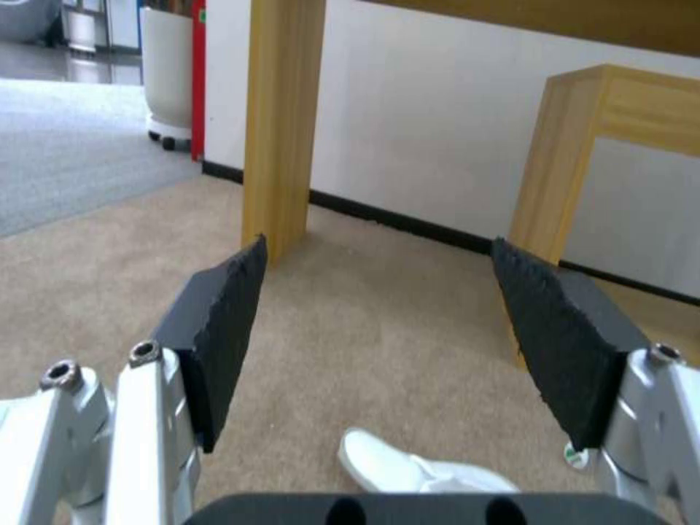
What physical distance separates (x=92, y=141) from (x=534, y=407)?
2010 millimetres

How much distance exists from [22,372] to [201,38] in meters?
1.44

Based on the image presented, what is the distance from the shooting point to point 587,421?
0.291 feet

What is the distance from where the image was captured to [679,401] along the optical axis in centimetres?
6.7

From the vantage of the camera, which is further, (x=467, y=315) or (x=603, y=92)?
(x=467, y=315)

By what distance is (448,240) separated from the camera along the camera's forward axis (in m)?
1.43

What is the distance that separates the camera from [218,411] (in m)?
0.09

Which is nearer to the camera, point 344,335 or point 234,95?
point 344,335

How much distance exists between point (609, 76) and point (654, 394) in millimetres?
748

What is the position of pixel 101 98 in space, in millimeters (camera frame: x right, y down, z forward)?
(-1918, -932, 2730)

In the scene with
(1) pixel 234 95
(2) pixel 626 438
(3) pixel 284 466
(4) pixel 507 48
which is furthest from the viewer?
(1) pixel 234 95

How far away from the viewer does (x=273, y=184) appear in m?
0.95

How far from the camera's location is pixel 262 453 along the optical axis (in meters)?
0.53

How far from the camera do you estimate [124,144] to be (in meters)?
1.80

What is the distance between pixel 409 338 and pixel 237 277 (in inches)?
29.76

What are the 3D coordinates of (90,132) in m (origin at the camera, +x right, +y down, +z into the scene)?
(-1.361, -0.498, 1.855)

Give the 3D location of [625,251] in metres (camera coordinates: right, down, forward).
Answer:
(1.011, -0.021, 1.287)

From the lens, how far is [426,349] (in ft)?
2.66

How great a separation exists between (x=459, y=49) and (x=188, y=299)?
4.551 ft

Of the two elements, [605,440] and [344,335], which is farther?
[344,335]

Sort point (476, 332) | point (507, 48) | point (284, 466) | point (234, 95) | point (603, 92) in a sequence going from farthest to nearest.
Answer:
point (234, 95) → point (507, 48) → point (476, 332) → point (603, 92) → point (284, 466)

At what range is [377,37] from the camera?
4.374ft

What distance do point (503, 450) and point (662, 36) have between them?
35.08 inches
